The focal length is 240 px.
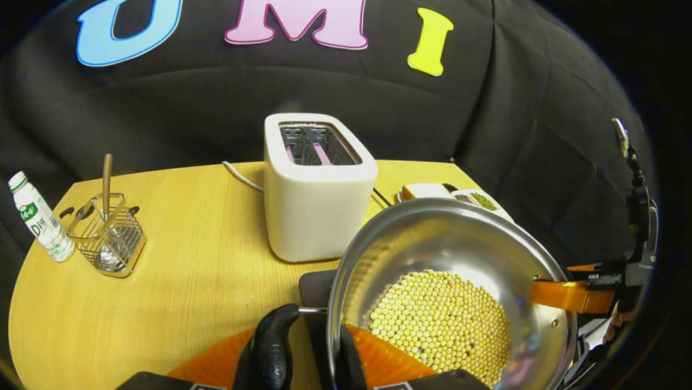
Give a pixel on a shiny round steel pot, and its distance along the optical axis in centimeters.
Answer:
(458,245), 23.6 centimeters

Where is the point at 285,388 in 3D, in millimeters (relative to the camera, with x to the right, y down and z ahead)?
(-22, 98, 72)

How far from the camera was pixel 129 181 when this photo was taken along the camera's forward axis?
394 mm

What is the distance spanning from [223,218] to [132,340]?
27.2 centimetres

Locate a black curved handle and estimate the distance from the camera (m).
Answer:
(276, 361), 0.083 m

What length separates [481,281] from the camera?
0.227m

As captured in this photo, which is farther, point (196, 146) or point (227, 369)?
point (196, 146)

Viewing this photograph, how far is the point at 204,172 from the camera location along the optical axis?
468mm

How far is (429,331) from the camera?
0.169 m

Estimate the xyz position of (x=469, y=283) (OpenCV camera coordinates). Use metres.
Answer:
(0.141, 0.102, 0.224)

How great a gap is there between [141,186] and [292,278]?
41.5 cm

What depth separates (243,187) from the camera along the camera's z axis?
448mm

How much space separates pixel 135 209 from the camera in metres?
0.332

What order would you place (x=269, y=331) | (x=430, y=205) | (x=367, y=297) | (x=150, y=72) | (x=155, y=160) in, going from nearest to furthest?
(x=269, y=331), (x=367, y=297), (x=430, y=205), (x=150, y=72), (x=155, y=160)

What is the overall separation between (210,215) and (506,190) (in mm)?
978

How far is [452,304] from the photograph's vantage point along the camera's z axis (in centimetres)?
19.7

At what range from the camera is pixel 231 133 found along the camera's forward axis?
56.9 centimetres

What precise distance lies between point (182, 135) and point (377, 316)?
627 mm

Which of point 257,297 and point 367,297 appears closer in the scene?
point 367,297
